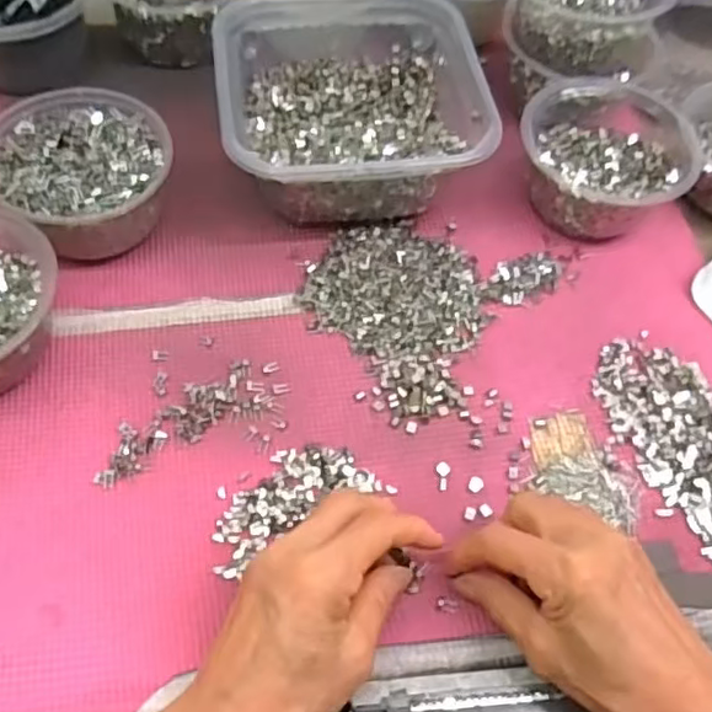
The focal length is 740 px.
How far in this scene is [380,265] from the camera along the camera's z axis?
0.478 metres

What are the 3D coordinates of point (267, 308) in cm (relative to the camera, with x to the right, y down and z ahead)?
(-5.6, -3.1, 46.9)

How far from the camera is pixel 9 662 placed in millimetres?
349

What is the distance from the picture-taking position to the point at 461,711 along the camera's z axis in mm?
335

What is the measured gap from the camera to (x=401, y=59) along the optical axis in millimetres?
547

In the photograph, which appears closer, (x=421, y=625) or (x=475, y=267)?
(x=421, y=625)

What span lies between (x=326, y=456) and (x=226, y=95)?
228 mm

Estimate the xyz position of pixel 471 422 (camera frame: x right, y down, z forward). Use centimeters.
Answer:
(6.8, 3.9, 43.1)

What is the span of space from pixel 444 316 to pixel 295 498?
0.501 feet

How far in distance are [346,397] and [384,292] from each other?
0.254 feet

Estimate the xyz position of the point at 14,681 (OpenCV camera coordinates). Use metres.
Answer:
(-0.161, 0.154, 0.344)

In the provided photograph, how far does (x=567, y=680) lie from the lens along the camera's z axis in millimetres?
314

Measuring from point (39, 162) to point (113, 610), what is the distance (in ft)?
0.915

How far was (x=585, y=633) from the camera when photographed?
0.995ft

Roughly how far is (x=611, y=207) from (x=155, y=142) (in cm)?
29.3

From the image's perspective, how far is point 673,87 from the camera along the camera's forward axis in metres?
0.598

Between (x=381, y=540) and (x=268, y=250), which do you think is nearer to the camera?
(x=381, y=540)

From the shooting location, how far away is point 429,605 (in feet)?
1.232

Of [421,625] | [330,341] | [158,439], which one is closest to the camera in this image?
[421,625]

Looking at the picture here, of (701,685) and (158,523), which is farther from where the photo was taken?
(158,523)

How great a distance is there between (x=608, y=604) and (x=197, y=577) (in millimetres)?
199

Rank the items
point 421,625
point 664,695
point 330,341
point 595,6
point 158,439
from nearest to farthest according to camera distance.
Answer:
point 664,695 → point 421,625 → point 158,439 → point 330,341 → point 595,6

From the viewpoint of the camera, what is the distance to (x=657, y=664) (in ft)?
0.971
